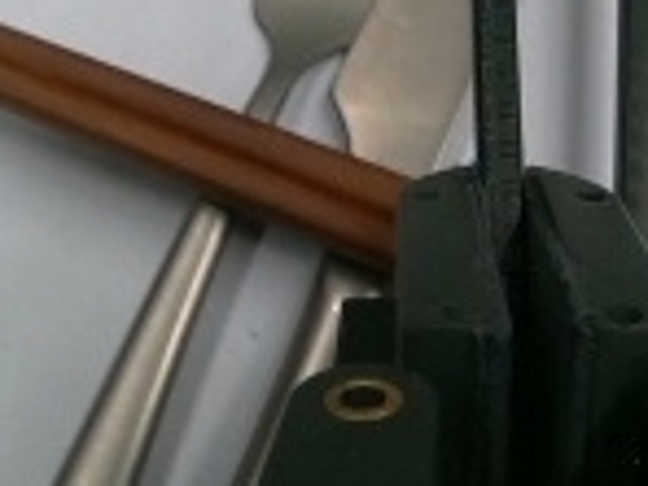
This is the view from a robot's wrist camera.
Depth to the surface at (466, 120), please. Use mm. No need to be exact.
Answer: Maybe 146 mm.
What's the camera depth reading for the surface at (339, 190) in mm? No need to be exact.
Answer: 131 mm or so.
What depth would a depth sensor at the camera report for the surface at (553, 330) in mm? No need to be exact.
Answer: That's 80 mm.
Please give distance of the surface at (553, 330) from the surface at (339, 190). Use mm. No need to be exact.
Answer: About 56 mm.
